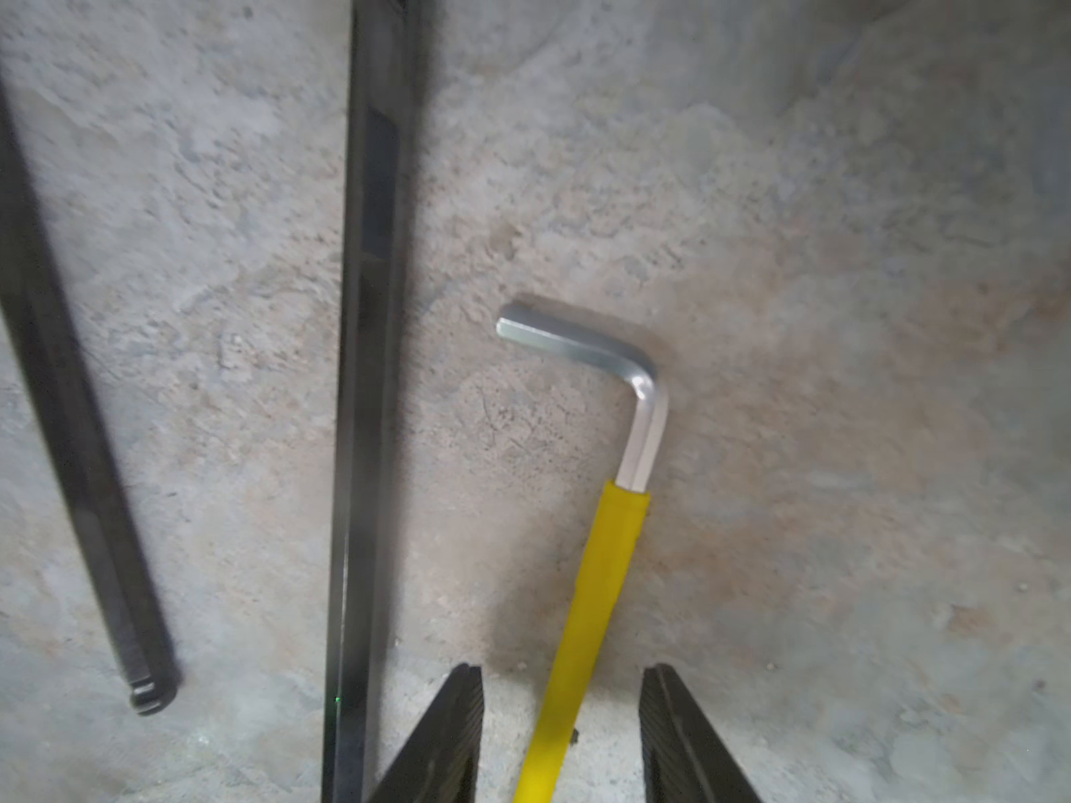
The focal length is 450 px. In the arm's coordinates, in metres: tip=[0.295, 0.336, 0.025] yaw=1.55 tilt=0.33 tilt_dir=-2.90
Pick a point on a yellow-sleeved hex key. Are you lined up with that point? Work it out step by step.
Yellow-sleeved hex key: pixel (606, 572)
Where the gripper would land: (568, 671)
Offset right in the picture ≈ 0.008 m
Offset up in the picture ≈ 0.022 m
Picture right, in the arm's axes = (cos(yaw), sin(yaw)) = (cos(1.55), sin(1.55)) = (0.021, 1.000)
Picture up, in the arm's axes = (-sin(yaw), cos(yaw)) = (-1.000, 0.021)
Move = offset right × picture right + offset up × picture up = 0.008 × (0.021, 1.000) + 0.022 × (-1.000, 0.021) = (-0.022, 0.008) m
Goal = tip + move = (0.295, 0.336) + (-0.022, 0.008) = (0.273, 0.344) m
Length of the move = √((-0.022)² + 0.008²) = 0.023 m
Lined up (within 0.02 m)? 0.023 ≥ 0.02, so no
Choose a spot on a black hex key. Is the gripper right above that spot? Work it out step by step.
Black hex key: pixel (365, 417)
Where the gripper would land: (568, 671)
Offset right in the picture ≈ -0.042 m
Offset up in the picture ≈ 0.050 m
Picture right, in the arm's axes = (cos(yaw), sin(yaw)) = (cos(1.55), sin(1.55)) = (0.021, 1.000)
Picture up, in the arm's axes = (-sin(yaw), cos(yaw)) = (-1.000, 0.021)
Move = offset right × picture right + offset up × picture up = -0.042 × (0.021, 1.000) + 0.050 × (-1.000, 0.021) = (-0.051, -0.041) m
Goal = tip + move = (0.295, 0.336) + (-0.051, -0.041) = (0.244, 0.295) m
Length of the move = √((-0.051)² + (-0.041)²) = 0.065 m
Lined up (within 0.02 m)? 0.065 ≥ 0.02, so no
